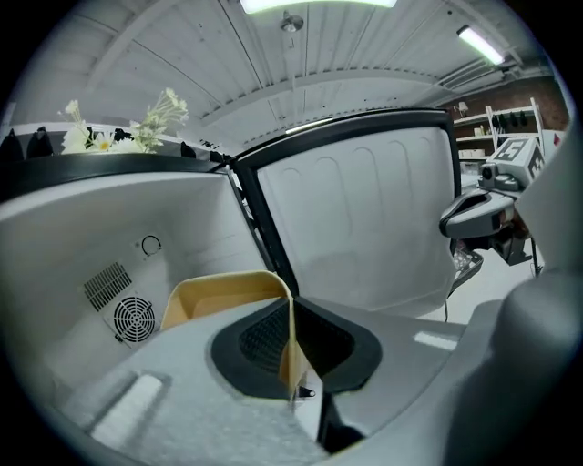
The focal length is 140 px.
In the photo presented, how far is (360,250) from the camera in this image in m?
0.245

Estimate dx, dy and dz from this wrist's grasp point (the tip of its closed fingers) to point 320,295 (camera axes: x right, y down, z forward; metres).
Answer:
(0.058, 0.097, 0.188)

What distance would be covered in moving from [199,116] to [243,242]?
2.998 meters

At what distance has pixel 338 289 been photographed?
28.6cm

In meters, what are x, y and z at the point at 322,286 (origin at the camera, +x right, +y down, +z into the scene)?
(0.069, 0.123, 0.287)

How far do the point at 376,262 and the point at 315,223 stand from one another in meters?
0.152

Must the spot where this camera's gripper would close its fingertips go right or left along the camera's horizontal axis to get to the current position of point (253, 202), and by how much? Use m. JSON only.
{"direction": "left", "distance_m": 0.074}

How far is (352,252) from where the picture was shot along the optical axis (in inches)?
9.79

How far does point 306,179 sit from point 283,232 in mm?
100

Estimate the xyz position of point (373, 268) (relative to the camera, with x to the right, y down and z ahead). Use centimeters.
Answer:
(16.8, 8.0, 25.5)

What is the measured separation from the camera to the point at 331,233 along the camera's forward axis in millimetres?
240

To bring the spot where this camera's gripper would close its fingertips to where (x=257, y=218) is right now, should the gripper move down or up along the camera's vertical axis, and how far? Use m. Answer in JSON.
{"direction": "up", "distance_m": 0.075}

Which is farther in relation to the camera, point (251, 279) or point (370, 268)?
point (370, 268)

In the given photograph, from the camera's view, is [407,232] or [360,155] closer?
[360,155]

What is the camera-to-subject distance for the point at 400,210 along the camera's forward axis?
0.672 ft

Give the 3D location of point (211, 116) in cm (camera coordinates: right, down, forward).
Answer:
(-145.4, -209.4, 185.3)

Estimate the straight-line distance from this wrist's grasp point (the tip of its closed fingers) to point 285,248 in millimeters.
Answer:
152

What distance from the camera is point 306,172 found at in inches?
8.20

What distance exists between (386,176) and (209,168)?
28.0 centimetres

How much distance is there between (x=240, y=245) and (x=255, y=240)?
1.37 inches

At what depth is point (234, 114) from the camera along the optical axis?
2095 millimetres

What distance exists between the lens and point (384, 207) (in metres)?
0.208

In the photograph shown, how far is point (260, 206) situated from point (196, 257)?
20.6 centimetres

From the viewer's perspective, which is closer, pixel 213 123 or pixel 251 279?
pixel 251 279

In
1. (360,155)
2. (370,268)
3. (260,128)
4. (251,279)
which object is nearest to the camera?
(251,279)

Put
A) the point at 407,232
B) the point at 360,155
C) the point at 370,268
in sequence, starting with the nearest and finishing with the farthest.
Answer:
the point at 360,155 < the point at 407,232 < the point at 370,268

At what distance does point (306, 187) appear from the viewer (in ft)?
0.711
